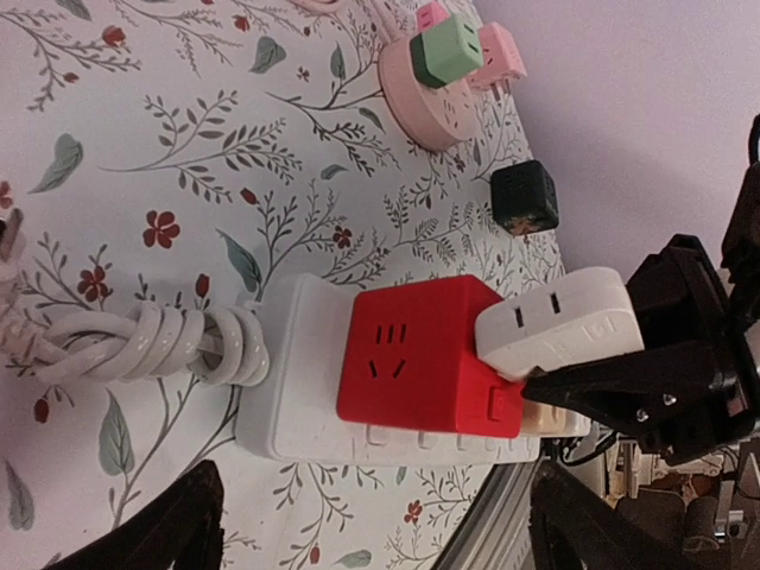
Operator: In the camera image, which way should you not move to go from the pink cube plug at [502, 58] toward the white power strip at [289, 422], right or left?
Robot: right
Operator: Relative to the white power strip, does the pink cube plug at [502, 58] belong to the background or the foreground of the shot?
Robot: the background
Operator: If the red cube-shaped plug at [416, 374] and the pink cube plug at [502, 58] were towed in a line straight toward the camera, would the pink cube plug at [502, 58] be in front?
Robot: no
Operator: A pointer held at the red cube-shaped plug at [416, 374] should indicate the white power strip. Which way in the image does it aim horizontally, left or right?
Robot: left
